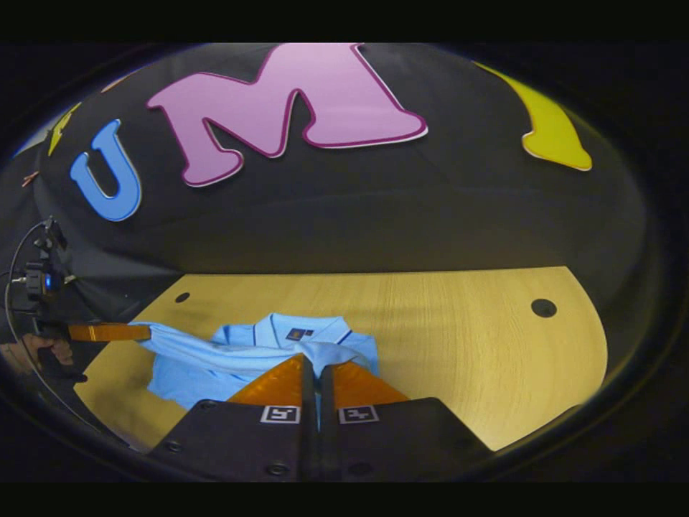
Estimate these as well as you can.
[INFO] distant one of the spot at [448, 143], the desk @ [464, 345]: the desk @ [464, 345]
